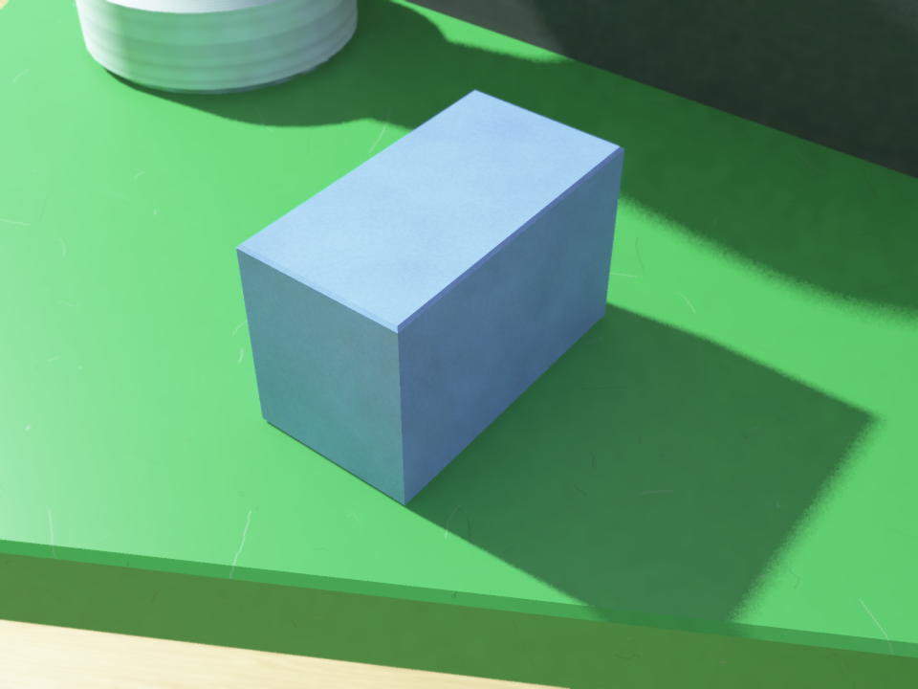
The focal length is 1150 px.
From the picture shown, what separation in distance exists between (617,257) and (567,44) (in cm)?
11.6

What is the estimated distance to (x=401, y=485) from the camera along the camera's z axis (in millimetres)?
249

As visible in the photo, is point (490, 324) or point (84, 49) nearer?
point (490, 324)

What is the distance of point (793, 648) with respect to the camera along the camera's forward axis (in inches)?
9.09

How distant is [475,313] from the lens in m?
0.241

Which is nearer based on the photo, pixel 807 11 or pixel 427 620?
pixel 427 620

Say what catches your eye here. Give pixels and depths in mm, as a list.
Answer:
- block (430, 288): 227 mm

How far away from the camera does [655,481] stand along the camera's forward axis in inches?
10.19

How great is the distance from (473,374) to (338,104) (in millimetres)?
161

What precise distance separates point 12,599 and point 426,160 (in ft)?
0.444

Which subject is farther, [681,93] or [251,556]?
[681,93]

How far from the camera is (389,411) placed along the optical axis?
235 millimetres

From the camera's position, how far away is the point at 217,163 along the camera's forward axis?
0.355 metres

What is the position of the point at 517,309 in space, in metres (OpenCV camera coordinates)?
(0.013, -0.008, 0.257)

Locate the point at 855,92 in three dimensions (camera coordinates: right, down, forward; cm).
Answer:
(12.0, -7.6, 34.7)

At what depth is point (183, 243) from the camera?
32.4cm

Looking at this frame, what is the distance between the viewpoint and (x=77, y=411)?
0.274 meters

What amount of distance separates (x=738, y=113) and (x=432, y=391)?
7.38 inches
